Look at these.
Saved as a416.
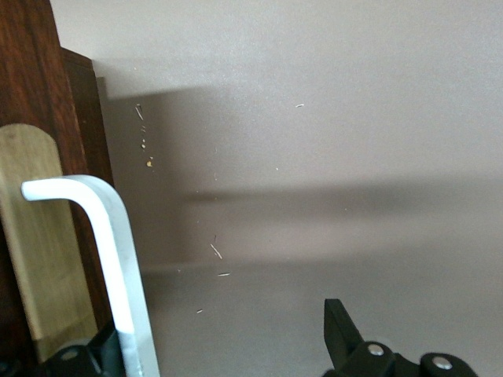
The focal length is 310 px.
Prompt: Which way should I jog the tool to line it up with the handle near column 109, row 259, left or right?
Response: left

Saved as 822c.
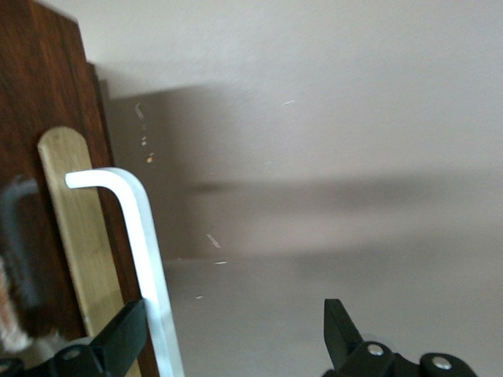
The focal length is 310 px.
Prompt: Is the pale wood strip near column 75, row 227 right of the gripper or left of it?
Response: left

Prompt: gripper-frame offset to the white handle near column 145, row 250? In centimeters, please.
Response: left 4.1, then up 3.6, then back 1.6

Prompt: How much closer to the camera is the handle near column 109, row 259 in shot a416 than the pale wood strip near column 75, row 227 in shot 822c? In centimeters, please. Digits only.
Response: 4.1

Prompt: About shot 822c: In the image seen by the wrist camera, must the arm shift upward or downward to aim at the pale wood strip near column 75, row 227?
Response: up

